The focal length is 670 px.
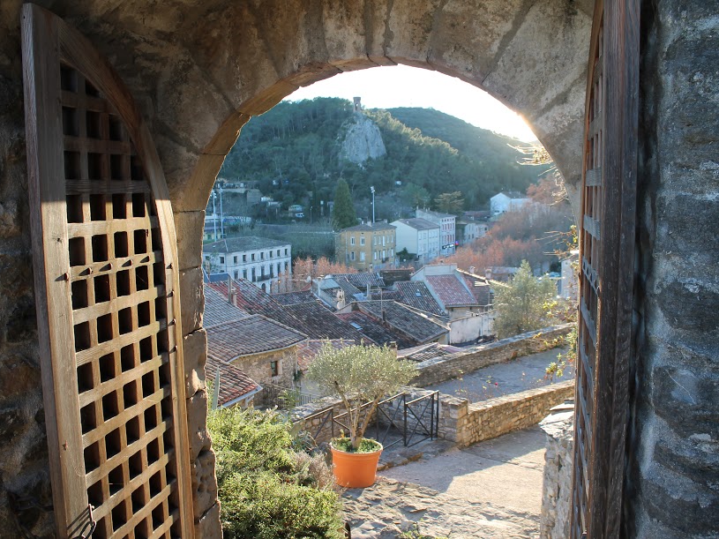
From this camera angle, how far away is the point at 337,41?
91.8 inches

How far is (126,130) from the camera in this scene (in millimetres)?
2231

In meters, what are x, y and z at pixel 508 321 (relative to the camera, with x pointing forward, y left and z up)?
(19.20, -4.24, -1.48)

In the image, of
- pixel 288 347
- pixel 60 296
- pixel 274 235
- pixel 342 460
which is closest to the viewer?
pixel 60 296

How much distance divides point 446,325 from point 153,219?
2003 cm

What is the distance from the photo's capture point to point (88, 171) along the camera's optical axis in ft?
6.75

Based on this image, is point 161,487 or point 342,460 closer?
point 161,487

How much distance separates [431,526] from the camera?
18.4 ft

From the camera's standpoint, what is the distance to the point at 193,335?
280cm

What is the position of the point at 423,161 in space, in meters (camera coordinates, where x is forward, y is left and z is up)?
(56.20, -5.30, 8.99)

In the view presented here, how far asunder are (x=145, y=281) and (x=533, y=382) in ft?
31.7

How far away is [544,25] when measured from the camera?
6.70ft

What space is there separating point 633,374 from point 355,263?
4116 cm

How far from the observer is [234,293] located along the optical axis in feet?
61.1

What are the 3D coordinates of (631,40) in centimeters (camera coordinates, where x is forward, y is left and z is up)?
(122, -49, 42)

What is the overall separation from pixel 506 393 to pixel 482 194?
46.0m

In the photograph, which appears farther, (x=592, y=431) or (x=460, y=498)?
(x=460, y=498)

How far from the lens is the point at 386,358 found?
22.9ft

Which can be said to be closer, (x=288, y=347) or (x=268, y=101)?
(x=268, y=101)

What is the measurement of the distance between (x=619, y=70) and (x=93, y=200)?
1572 mm

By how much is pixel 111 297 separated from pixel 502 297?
58.7 feet

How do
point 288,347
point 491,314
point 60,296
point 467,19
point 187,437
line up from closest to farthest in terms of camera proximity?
point 60,296
point 467,19
point 187,437
point 288,347
point 491,314

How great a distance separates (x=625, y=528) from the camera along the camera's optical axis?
4.58 ft
